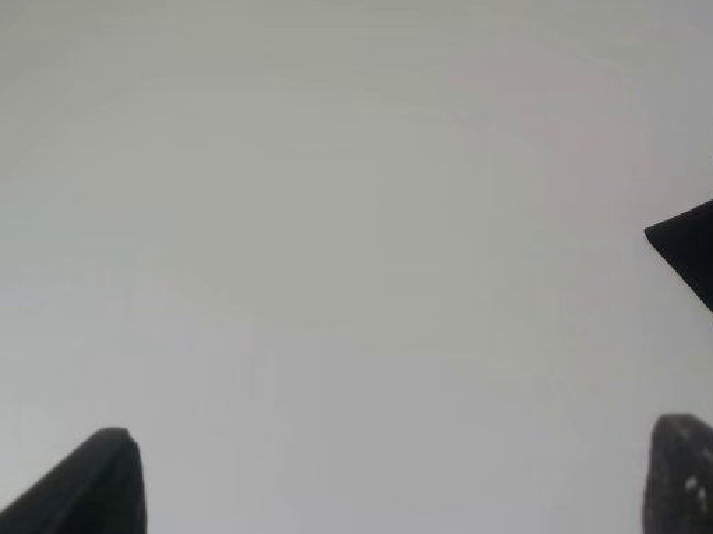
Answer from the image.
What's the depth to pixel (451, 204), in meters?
0.481 meters.
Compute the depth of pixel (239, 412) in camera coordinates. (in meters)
0.381 meters.
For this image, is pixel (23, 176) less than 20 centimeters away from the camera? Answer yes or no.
No.
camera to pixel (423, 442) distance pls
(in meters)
0.376 meters.
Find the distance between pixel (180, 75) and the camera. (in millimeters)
530 millimeters.
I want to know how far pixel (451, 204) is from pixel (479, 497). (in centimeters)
17.8 centimeters.
